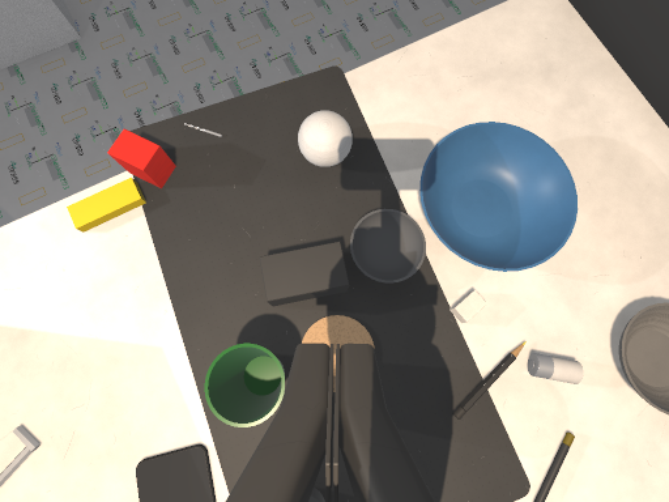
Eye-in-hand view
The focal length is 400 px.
What depth would a depth sensor at the camera report for the battery seen at [554, 369]? Give it in metres. Return JSON. -> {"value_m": 0.442}
How far is the pencil seen at [488, 382] from where the picture was taken? Give it in metres. Return JSON. -> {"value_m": 0.452}
What's the length of the vector from the battery seen at [554, 369] to the pencil seen at [488, 382]? Give it in metres. Return JSON. -> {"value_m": 0.073}
how far away is the cup seen at [244, 384] from the camera in this shot
Give it in metres. Return JSON. -> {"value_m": 0.447}
